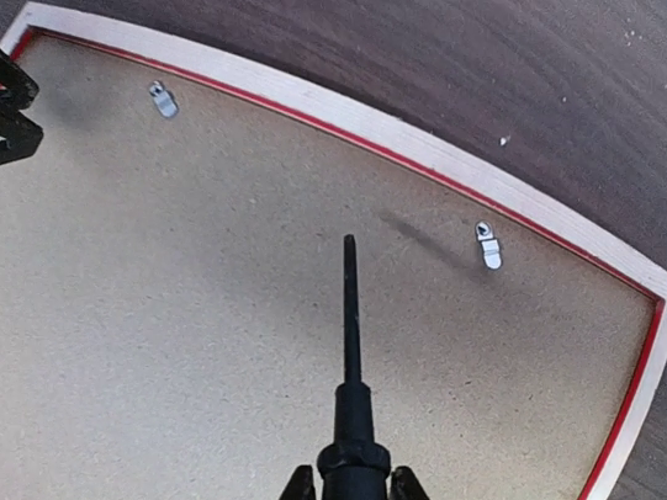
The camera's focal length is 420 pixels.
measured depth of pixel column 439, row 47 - 0.208m
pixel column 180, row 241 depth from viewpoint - 0.183m
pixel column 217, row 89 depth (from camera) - 0.194m
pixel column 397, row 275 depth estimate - 0.184m
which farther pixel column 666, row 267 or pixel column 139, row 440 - pixel column 666, row 267
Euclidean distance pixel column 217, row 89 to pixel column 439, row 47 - 0.121m
